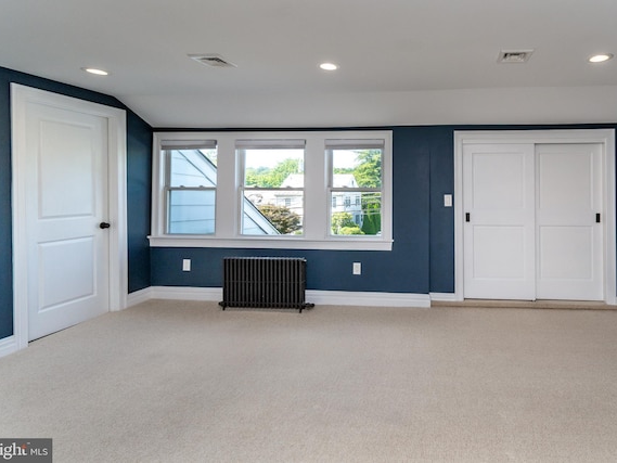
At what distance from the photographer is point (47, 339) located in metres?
3.90

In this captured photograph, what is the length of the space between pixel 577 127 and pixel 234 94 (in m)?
3.53

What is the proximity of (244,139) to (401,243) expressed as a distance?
6.82ft

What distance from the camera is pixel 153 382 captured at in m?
2.94

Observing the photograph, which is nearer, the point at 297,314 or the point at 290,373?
the point at 290,373

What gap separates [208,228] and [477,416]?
3800mm

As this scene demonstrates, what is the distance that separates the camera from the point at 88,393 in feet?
9.15

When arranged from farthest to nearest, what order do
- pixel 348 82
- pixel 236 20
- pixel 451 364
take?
pixel 348 82 > pixel 451 364 > pixel 236 20

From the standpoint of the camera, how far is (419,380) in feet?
9.64

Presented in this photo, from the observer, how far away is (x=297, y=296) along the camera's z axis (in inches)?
192

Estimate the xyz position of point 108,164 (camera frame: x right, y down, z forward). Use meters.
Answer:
(-1.97, -0.66, 4.70)

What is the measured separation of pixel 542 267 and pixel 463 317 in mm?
1210

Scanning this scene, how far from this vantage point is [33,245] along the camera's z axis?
3.86 metres

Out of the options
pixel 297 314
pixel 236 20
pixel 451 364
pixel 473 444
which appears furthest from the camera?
pixel 297 314

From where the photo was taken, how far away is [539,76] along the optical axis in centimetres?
371

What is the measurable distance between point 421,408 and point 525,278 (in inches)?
119

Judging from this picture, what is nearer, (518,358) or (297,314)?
(518,358)

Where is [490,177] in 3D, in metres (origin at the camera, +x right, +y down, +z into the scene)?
(1.96, -0.58, 4.98)

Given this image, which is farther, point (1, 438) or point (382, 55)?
point (382, 55)

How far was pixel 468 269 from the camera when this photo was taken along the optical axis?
198 inches

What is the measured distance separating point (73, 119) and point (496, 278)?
446 cm

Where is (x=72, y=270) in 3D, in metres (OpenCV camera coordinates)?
(-2.14, 0.35, 4.33)

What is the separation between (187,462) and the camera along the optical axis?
6.66 ft
